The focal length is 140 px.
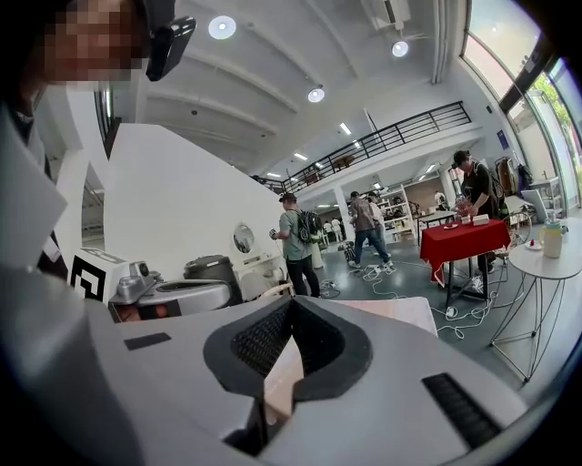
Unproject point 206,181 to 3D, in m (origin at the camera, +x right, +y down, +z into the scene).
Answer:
(-1.602, -0.893, 2.274)

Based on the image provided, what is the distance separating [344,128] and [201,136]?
641.8 centimetres

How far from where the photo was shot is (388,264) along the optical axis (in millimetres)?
2305

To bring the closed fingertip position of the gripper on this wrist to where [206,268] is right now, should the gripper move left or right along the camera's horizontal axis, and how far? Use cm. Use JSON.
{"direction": "left", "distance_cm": 89.5}

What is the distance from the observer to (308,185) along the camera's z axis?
5.306 metres

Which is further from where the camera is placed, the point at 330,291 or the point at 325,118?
the point at 325,118

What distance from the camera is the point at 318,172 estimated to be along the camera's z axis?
17.528ft

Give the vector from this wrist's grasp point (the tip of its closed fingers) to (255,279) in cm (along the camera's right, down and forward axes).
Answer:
(-37.7, 47.9, 127.2)

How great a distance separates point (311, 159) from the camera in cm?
779.7

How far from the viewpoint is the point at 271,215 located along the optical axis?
3.258 metres

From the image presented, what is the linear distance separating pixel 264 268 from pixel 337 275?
4.875ft

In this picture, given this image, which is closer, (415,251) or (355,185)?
(415,251)

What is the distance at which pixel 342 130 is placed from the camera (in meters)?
5.542

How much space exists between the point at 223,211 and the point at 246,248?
0.818 metres

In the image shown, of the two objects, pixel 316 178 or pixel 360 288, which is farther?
pixel 316 178

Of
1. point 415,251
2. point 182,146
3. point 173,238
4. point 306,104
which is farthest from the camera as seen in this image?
point 306,104

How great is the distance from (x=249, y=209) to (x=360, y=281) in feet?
8.304

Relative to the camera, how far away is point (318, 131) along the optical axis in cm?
487.3

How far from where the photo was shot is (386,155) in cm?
328.9

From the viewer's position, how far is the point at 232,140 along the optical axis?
5.504m

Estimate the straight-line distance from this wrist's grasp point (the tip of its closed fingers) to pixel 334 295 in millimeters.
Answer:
2151

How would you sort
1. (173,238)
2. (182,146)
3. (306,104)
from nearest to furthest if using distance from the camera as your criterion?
1. (173,238)
2. (182,146)
3. (306,104)

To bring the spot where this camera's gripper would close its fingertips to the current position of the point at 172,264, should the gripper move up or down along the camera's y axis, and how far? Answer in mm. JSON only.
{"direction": "down", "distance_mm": 440}

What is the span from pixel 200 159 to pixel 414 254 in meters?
4.710

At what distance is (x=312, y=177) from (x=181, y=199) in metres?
4.564

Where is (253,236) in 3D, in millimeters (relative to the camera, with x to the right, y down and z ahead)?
(-790, 139, 2718)

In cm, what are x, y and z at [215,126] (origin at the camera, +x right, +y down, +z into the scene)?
(-317.1, -422.8, 444.9)
